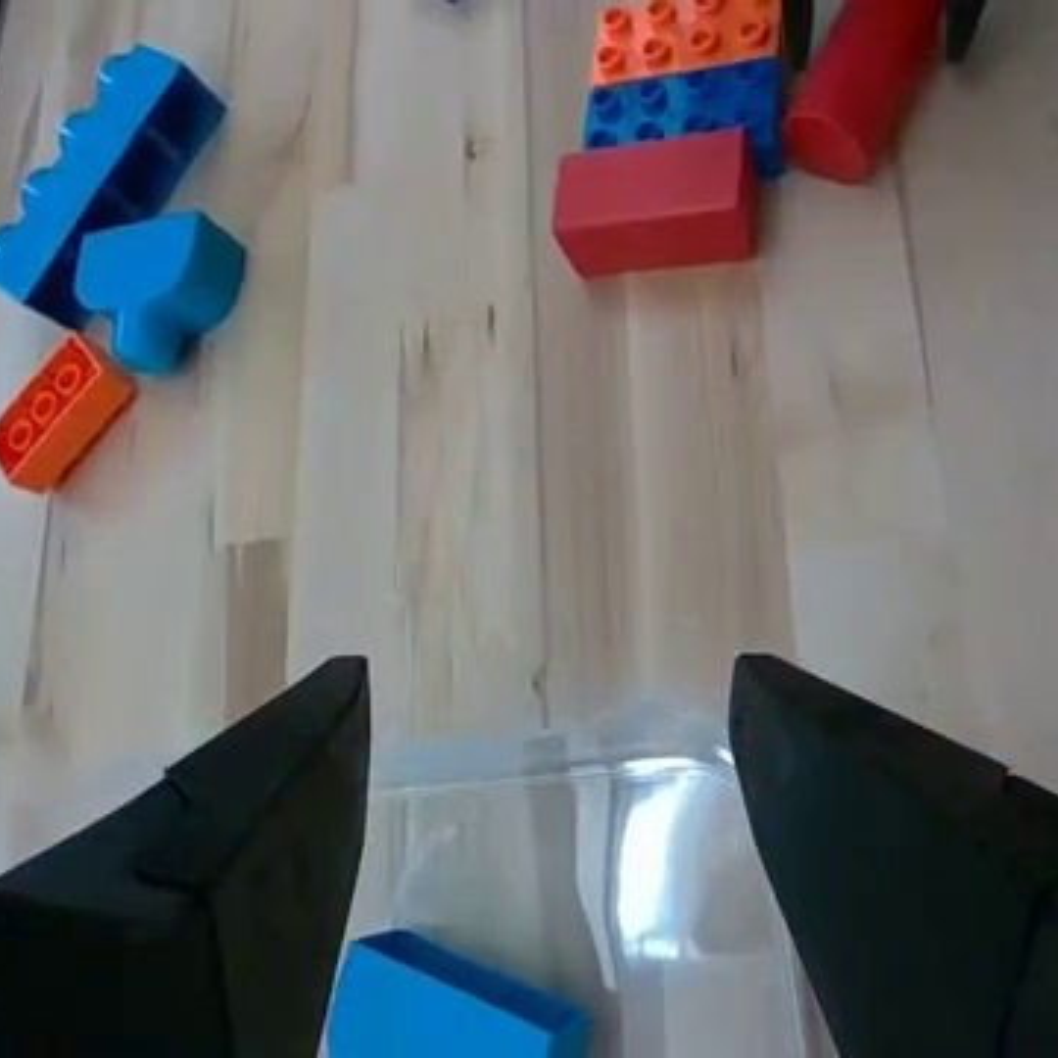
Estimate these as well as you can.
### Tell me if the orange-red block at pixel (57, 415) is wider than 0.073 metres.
no

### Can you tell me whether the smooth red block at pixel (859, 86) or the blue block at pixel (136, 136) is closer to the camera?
The smooth red block is closer to the camera.

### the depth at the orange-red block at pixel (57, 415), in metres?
About 0.404 metres.

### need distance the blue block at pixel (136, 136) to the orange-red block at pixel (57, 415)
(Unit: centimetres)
approx 12.8 centimetres

